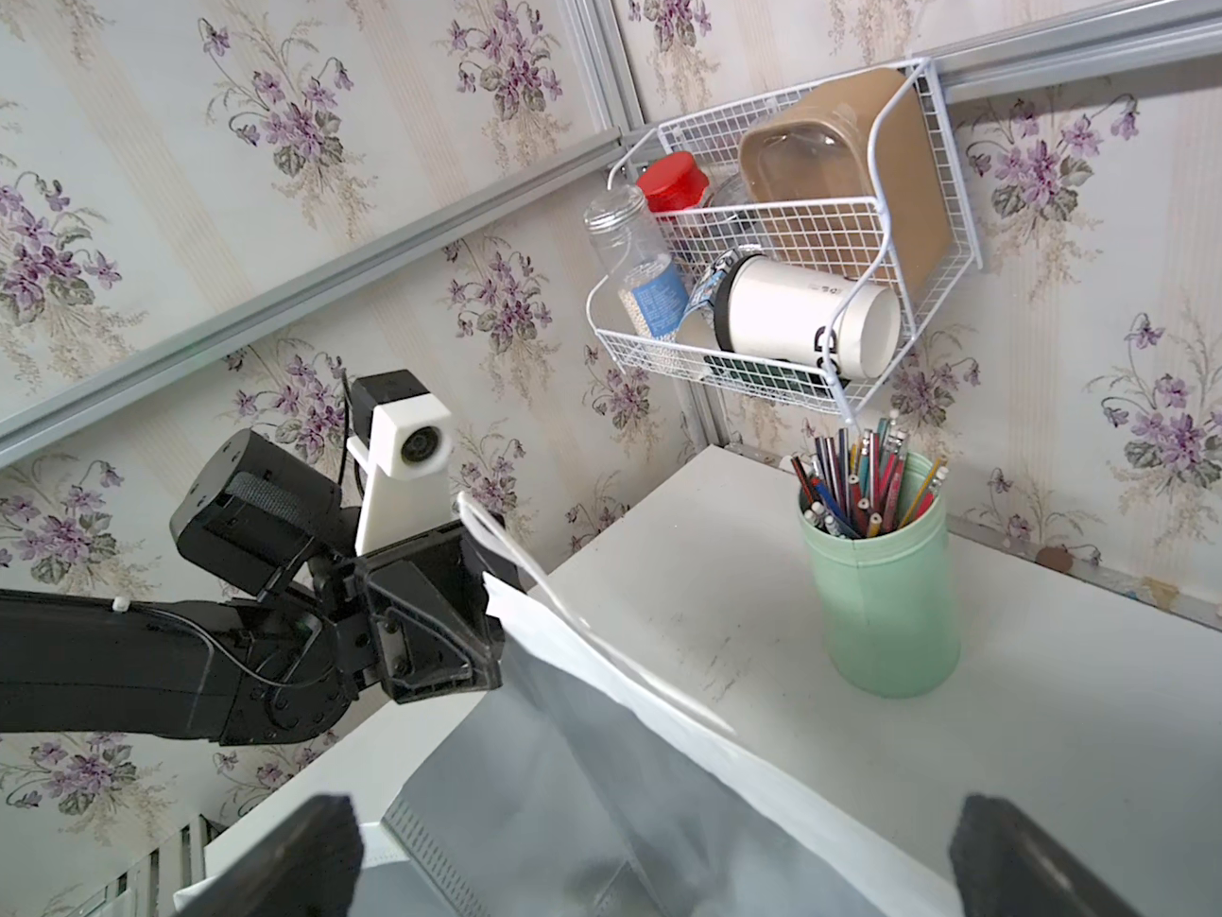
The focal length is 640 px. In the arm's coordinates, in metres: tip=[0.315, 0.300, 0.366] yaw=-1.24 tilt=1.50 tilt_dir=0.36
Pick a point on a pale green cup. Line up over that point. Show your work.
Pale green cup: at (881, 579)
Spot straight below the gripper: below the image
Gap right in the image ≈ 0.091 m
Gap up in the image ≈ 0.289 m
Image right, in the arm's axes = (cos(yaw), sin(yaw)) = (cos(-1.24), sin(-1.24)) = (0.325, -0.946)
Image up, in the arm's axes = (-sin(yaw), cos(yaw)) = (0.946, 0.325)
Move = gap right × image right + gap up × image up = 0.091 × (0.325, -0.946) + 0.289 × (0.946, 0.325) = (0.303, 0.008) m
Target = tip + move = (0.315, 0.300) + (0.303, 0.008) = (0.618, 0.308) m
Distance to move = √(0.303² + 0.008²) = 0.303 m
Lined up already (within 0.02 m)? 0.303 ≥ 0.02, so no
